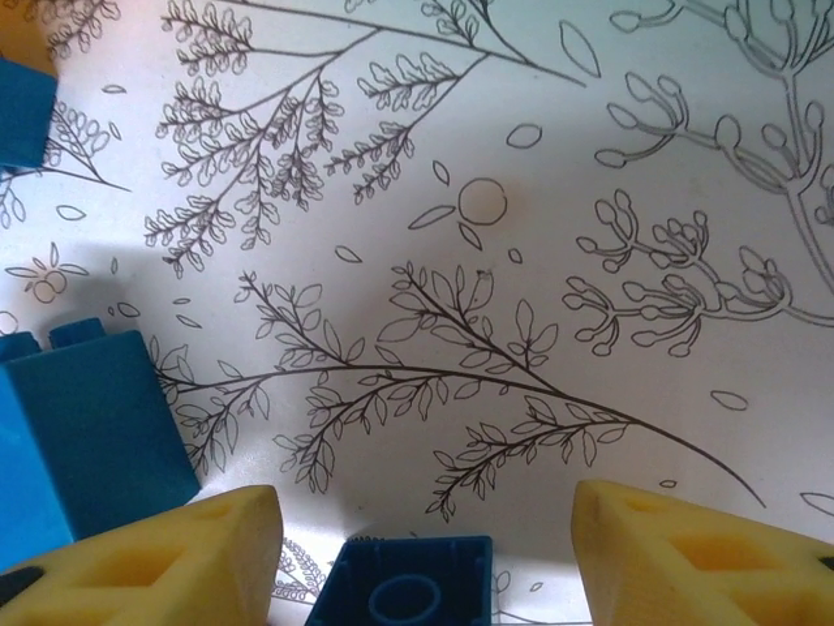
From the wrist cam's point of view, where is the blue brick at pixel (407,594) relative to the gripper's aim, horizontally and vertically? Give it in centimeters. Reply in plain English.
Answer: Go 0.4 centimeters left and 1.7 centimeters down.
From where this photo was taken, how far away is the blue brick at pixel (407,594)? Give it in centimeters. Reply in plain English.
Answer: Its depth is about 9.6 centimeters.
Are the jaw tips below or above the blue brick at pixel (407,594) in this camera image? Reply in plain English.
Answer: In the camera image, the jaw tips are above the blue brick at pixel (407,594).
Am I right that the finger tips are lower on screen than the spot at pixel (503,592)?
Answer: No.
